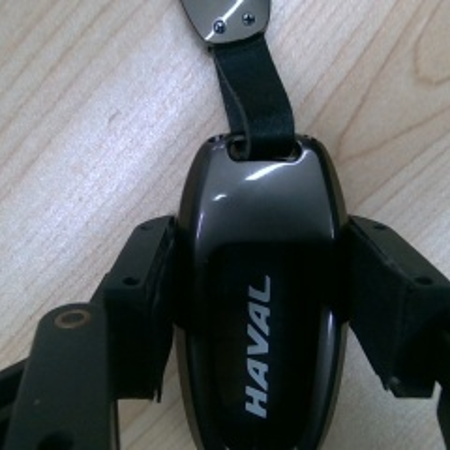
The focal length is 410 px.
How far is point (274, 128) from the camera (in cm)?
7.8
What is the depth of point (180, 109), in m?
0.103
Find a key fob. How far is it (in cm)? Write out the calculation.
Location: (263, 218)
Endpoints: (180, 291), (338, 291)
Span in the image = 338 − 180 = 158 px
True span ≈ 3.2 cm
Depth = focal length × true span / span in the image = 410 × 3.2 / 158 = 8.3 cm
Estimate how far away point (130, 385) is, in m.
0.075
